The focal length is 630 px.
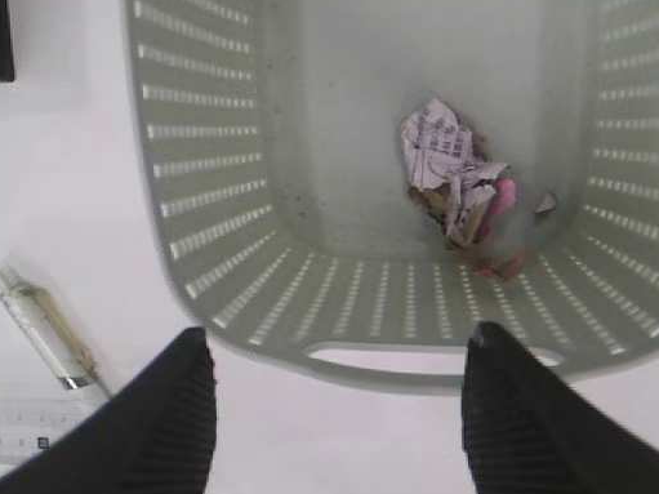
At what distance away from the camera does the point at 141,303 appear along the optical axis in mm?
276

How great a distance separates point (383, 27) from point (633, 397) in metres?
0.176

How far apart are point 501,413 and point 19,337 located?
0.248 m

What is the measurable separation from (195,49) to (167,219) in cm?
6.2

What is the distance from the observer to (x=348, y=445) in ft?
0.897

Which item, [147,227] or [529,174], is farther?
[147,227]

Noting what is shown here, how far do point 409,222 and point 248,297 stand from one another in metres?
0.080

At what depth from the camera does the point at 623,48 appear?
214 mm

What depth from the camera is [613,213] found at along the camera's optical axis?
0.218 m

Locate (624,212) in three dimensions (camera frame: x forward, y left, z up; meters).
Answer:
(0.210, -0.098, 0.012)

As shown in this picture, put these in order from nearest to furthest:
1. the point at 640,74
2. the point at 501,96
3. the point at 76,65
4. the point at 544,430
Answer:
the point at 544,430, the point at 640,74, the point at 501,96, the point at 76,65

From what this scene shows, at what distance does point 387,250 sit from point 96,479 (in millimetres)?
189

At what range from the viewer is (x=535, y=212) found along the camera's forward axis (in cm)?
24.5

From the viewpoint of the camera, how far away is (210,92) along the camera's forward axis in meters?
0.215

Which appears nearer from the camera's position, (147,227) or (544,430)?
(544,430)

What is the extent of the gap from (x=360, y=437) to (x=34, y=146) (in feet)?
0.607

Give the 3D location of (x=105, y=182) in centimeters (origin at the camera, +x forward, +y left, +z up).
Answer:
(26.9, 9.5, 2.7)

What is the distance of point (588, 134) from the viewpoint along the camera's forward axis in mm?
235

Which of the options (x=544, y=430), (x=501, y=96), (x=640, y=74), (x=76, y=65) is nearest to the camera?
(x=544, y=430)

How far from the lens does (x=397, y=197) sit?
25.3cm

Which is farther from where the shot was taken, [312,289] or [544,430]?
[312,289]

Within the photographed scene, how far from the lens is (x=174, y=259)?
179 millimetres

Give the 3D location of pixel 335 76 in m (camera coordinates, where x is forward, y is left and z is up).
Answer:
(0.249, -0.003, 0.068)
